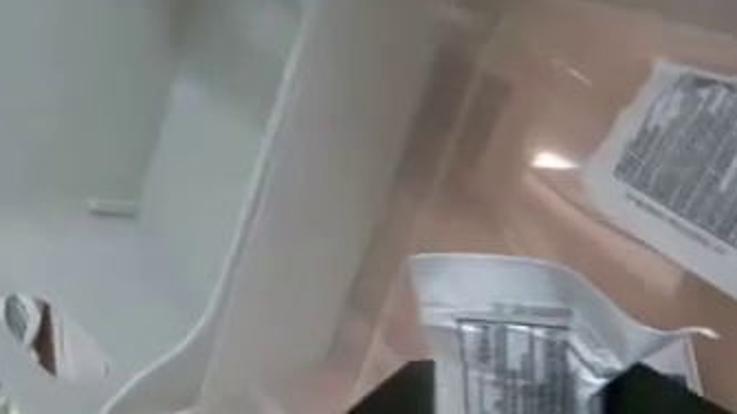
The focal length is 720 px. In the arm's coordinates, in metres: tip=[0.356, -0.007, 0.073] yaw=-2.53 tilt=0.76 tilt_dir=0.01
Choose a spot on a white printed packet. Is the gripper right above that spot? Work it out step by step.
White printed packet: pixel (522, 408)
Going straight down, the gripper lands at: (563, 383)
Offset right in the image ≈ -0.008 m
Offset up in the image ≈ -0.004 m
Image right, in the arm's axes = (cos(yaw), sin(yaw)) = (cos(-2.53), sin(-2.53)) = (-0.819, -0.574)
Image up, in the arm's axes = (-sin(yaw), cos(yaw)) = (0.574, -0.819)
Move = offset right × image right + offset up × image up = -0.008 × (-0.819, -0.574) + (-0.004) × (0.574, -0.819) = (0.004, 0.008) m
Target = tip + move = (0.356, -0.007) + (0.004, 0.008) = (0.360, 0.001) m
Distance to move = √(0.004² + 0.008²) = 0.009 m
Lined up (within 0.02 m)? 0.009 < 0.02, so yes
